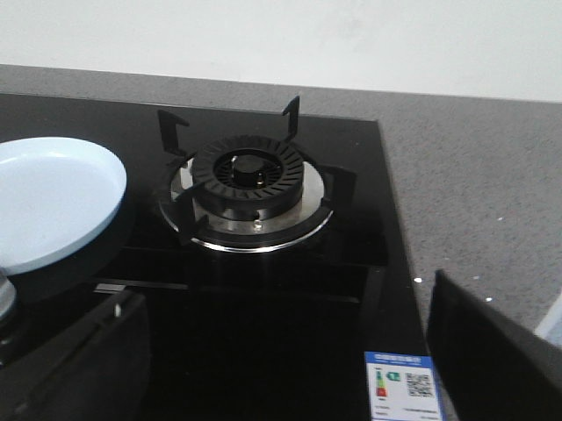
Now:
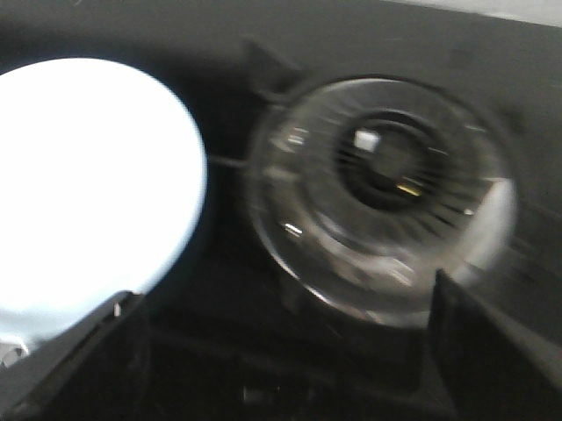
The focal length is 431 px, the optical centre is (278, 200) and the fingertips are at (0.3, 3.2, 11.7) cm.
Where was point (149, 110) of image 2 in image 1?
[92, 162]
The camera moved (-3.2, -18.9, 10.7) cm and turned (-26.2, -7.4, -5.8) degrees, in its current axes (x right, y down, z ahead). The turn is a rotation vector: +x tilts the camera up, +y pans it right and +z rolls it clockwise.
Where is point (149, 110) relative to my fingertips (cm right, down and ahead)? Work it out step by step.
In image 1: (92, 162)
Lens distortion: small
With the camera's turn undone = (92, 162) rotated by (26.2, 7.4, 5.8) degrees = (146, -73)
Shift in y = -73 - 110 = -183 px
Pixels from centre = -73 - 200 = -273 px
Depth = (focal length * move down - pixels from centre * move ahead) / shift = (431 * (-18.9) - (-273) * 10.7) / (-183) = (-8145.9 - (-2921.1)) / (-183) = -5224.8 / (-183) = 28.6 cm
Right of the camera = (x - centre x) * depth / focal length = (149 - 278) * 28.6 / 431 = -8.6 cm
Down from the camera = (y - centre y) * depth / focal length = (110 - 200) * 28.6 / 431 = -6.0 cm
Offset = (right, down, depth) - fingertips = (-8.6, -6.0, 28.6) - (0.3, 3.2, 11.7) = (-8.9, -9.2, 16.9) cm
Between the fingers? no
